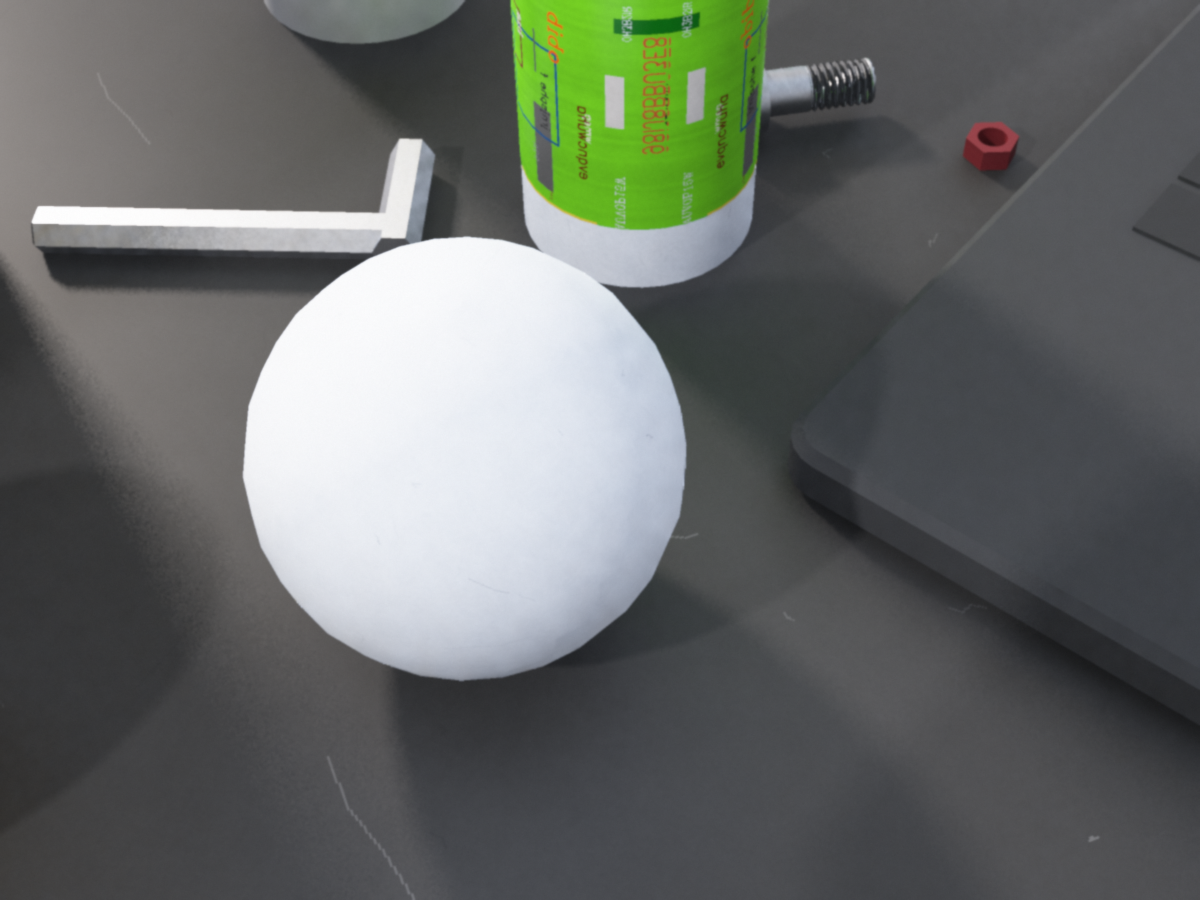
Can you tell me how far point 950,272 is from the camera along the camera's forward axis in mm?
310

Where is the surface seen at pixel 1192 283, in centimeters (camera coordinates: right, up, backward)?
(11.0, 3.1, -30.7)

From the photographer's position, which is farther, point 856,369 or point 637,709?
point 856,369

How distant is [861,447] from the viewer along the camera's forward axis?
282mm

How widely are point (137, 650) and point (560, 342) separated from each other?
9.5 cm

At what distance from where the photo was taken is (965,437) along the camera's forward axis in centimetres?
28.3

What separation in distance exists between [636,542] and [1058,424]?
0.090 metres

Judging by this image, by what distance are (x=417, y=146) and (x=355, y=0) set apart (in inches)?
1.96

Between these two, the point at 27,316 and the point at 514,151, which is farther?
the point at 514,151

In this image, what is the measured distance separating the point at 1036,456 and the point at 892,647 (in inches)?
1.65

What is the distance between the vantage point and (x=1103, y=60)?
37.1 cm

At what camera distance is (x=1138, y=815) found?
0.250m

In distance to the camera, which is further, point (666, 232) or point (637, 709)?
point (666, 232)

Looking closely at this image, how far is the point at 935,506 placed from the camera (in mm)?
274

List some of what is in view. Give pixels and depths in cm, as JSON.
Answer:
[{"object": "nut", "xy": [990, 146], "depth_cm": 34.4}, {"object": "hex key", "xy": [251, 225], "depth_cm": 32.6}]

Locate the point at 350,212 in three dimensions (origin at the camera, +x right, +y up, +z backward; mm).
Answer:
(-51, 49, -341)

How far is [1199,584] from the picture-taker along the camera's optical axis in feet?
0.862

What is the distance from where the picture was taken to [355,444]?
8.76 inches
